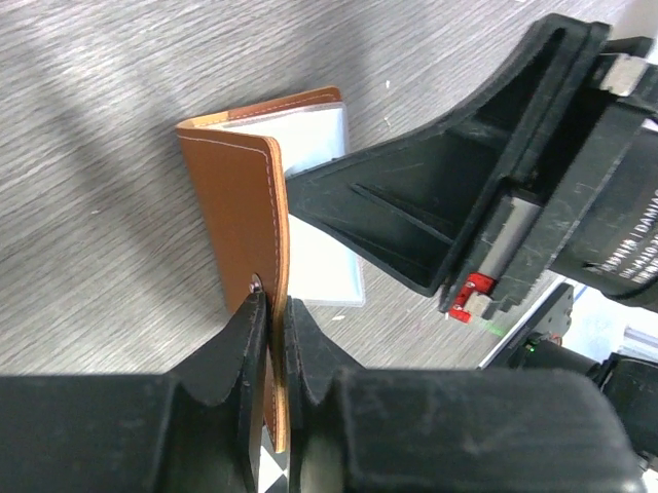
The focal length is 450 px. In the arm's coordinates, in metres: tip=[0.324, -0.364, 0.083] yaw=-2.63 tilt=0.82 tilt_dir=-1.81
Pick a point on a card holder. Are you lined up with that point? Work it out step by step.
Card holder: at (240, 204)
Going straight down, the gripper lands at: (187, 254)
Gap right in the image ~ -0.005 m (measured in the arm's xy plane; from this camera angle, the point appears right of the landing spot)
Gap up in the image ~ 0.032 m
Image right, in the arm's axes = (cos(yaw), sin(yaw)) = (cos(-2.63), sin(-2.63)) = (-0.872, -0.490)
Image up, in the arm's axes = (-sin(yaw), cos(yaw)) = (0.490, -0.872)
Move = gap right * image right + gap up * image up = -0.005 * (-0.872, -0.490) + 0.032 * (0.490, -0.872) = (0.020, -0.025) m
Target = tip + move = (0.324, -0.364) + (0.020, -0.025) = (0.344, -0.389) m
Length of the move = sqrt(0.020**2 + (-0.025)**2) = 0.032 m
Lined up (within 0.02 m)? 0.032 >= 0.02, so no
